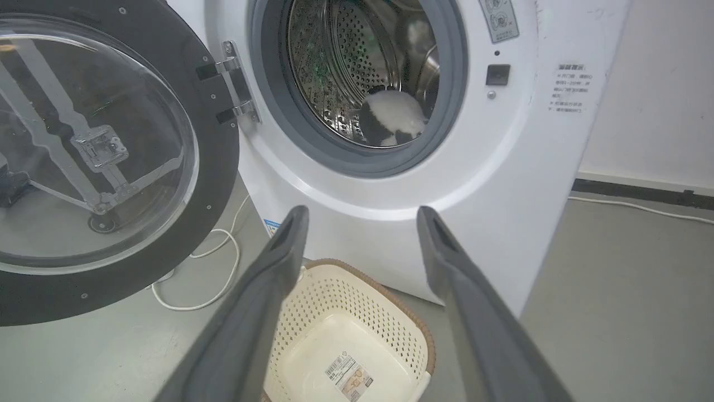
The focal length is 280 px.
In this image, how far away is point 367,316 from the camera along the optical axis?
56.5 centimetres

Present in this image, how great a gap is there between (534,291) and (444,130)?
473mm

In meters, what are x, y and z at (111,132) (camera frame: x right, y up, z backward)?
(-0.327, 0.088, -0.359)

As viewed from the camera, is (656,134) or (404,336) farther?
(656,134)

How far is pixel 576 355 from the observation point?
48.3 centimetres

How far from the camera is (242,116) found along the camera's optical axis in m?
0.524

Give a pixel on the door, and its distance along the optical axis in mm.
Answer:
[214, 167], 477 mm

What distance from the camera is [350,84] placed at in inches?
28.68

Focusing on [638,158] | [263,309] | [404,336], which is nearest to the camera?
[263,309]

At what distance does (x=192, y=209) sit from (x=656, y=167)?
110.8 cm

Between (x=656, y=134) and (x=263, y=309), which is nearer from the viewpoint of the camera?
(x=263, y=309)

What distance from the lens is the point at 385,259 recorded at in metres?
0.566

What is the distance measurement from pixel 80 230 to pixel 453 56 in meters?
0.533

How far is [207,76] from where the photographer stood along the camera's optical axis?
1.429ft

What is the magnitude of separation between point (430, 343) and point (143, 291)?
82.0 cm

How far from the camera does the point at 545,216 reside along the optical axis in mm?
345

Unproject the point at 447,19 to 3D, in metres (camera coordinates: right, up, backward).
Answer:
(0.100, 0.190, -0.287)

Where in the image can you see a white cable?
[238, 257]

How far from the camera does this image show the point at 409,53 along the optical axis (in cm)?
68.5
